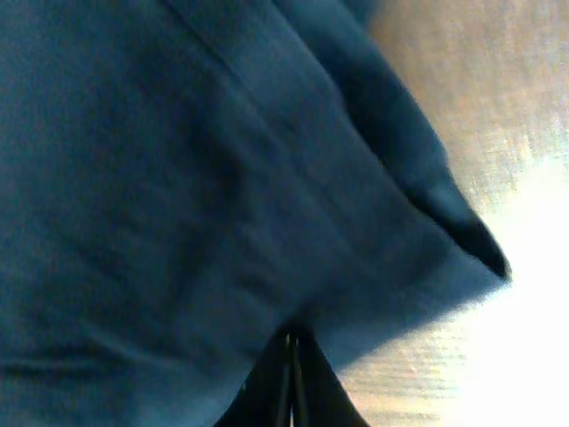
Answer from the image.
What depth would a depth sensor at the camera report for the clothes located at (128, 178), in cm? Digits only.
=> 10.4
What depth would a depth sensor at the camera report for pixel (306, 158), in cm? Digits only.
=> 9.1
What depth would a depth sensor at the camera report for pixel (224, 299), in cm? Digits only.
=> 10.6
